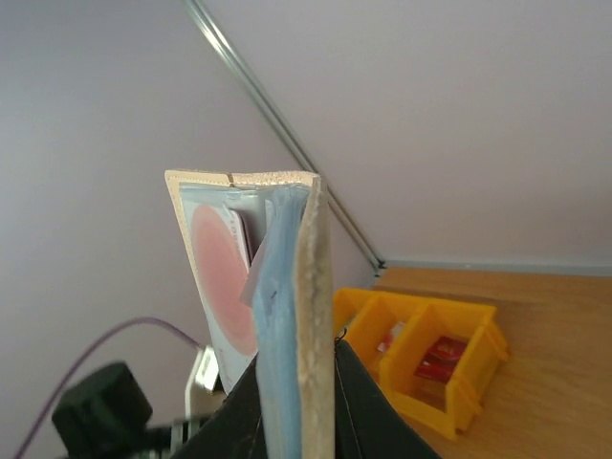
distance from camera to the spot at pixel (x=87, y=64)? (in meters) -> Depth: 0.666 m.
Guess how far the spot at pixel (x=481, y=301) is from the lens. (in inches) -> I'd estimate 25.9 in.
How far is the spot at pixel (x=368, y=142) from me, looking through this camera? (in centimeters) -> Approximately 72.6 cm.
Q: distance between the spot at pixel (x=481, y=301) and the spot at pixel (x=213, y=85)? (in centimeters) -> My estimate is 67.6 cm.
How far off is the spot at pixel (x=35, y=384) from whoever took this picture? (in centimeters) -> 61.0 cm, roughly.
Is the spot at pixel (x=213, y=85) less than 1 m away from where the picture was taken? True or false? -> true
